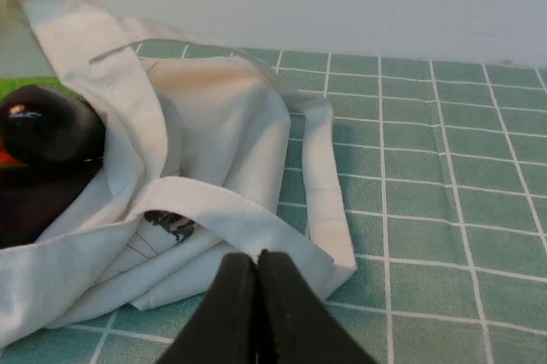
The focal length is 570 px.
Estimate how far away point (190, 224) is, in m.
0.291
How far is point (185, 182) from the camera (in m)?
0.282
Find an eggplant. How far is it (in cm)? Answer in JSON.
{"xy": [47, 125], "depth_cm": 28.2}
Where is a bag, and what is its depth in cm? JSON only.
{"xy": [173, 208], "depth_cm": 27.1}
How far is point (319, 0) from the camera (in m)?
0.510
